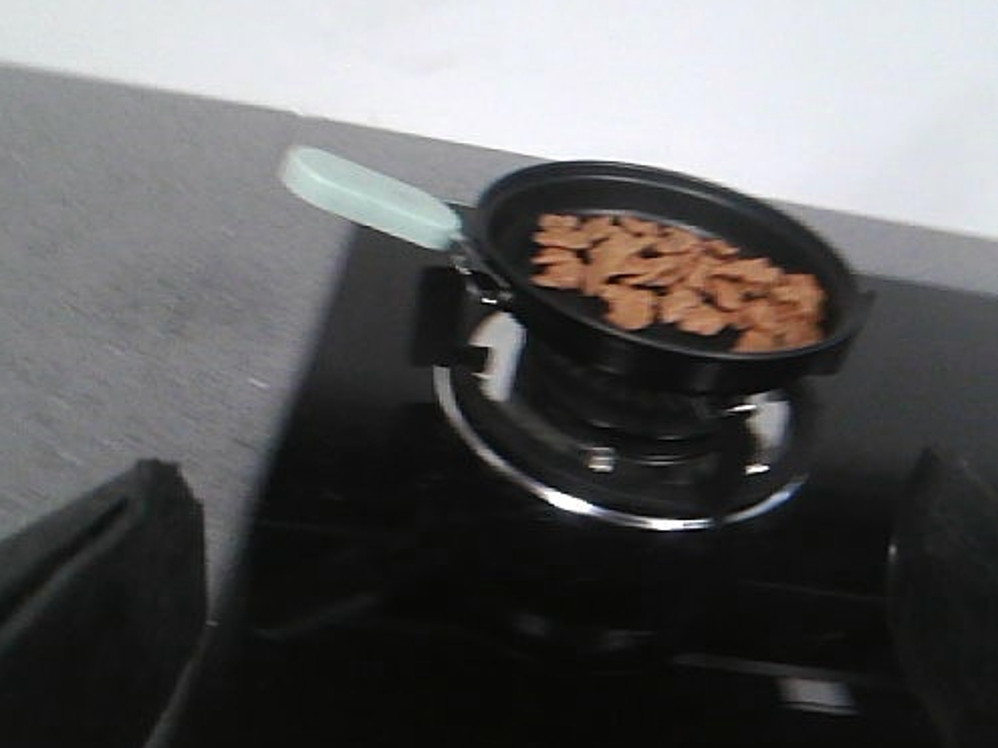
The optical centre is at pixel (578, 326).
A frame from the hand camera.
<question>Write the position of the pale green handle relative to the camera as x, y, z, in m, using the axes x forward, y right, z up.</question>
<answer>[0.341, -0.081, 0.047]</answer>
